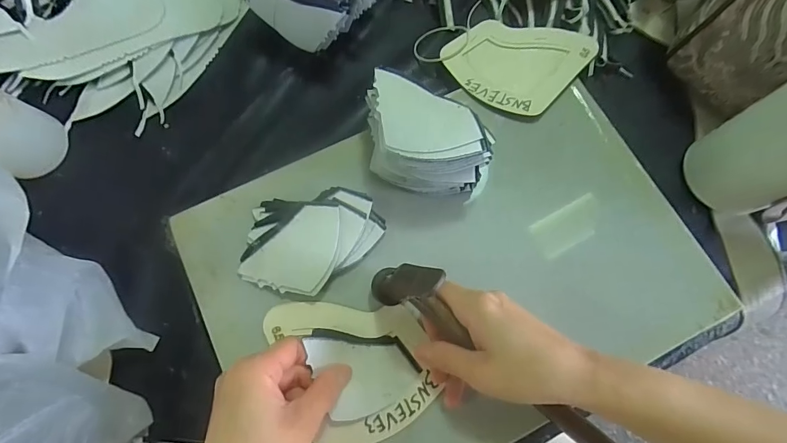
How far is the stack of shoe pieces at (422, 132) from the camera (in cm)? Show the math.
Endpoints: (365, 98), (492, 158)
True span ≈ 11.6 cm
Apparent span = √((492 - 365)² + (158 - 98)²) = 140 px
Focal length ≈ 410 px
Distance from the camera = focal length · true span / apparent span = 410 · 11.6 / 140 = 34.0 cm
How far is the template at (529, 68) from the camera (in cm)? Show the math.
Endpoints: (441, 48), (584, 67)
True span ≈ 14.3 cm
Apparent span = √((584 - 441)² + (67 - 48)²) = 144 px
Distance from the camera = focal length · true span / apparent span = 410 · 14.3 / 144 = 40.7 cm
